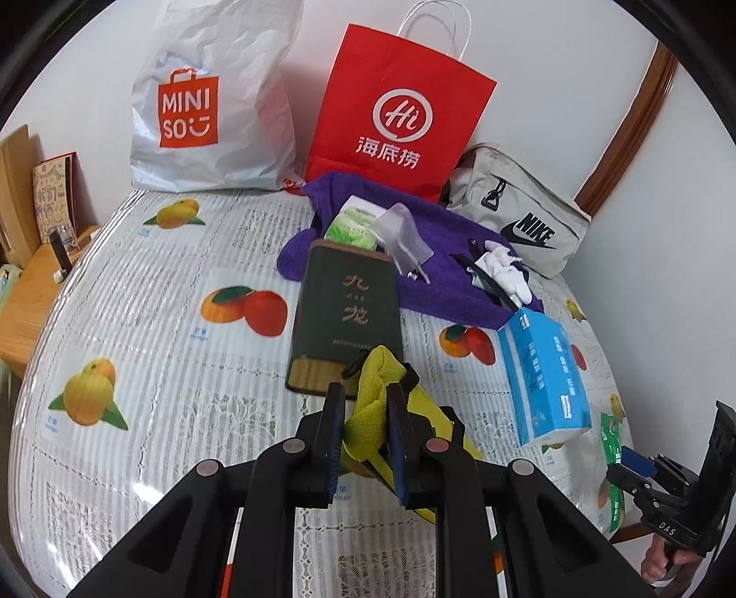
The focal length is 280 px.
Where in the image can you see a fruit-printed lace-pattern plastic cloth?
(152, 331)

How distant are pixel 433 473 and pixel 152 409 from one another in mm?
207

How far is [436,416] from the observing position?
6.01 inches

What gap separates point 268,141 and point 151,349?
0.28 meters

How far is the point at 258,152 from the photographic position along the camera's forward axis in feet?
0.97

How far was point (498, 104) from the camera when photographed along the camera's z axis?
397 millimetres

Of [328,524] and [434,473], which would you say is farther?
[328,524]

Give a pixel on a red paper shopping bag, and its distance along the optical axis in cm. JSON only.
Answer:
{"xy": [395, 123], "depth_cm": 33.4}

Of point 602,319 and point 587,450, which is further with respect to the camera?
point 602,319

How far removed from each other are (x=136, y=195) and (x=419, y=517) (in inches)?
20.49

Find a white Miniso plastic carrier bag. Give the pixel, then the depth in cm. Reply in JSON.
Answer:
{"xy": [207, 106], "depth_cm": 20.8}

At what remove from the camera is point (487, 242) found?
437mm

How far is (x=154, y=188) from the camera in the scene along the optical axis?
29.4 cm

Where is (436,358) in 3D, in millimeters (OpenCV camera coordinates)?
(76, 40, 289)

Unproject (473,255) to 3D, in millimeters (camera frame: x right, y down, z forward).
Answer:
(183, -108, 440)

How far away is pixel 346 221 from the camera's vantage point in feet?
1.04

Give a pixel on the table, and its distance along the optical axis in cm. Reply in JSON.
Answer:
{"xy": [152, 294], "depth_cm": 21.9}

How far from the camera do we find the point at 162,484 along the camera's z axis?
0.446 feet

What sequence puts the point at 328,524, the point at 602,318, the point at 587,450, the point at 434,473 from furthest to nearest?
1. the point at 602,318
2. the point at 587,450
3. the point at 328,524
4. the point at 434,473

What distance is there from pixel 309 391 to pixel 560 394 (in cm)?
24.9

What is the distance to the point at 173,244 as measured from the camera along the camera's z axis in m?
0.26
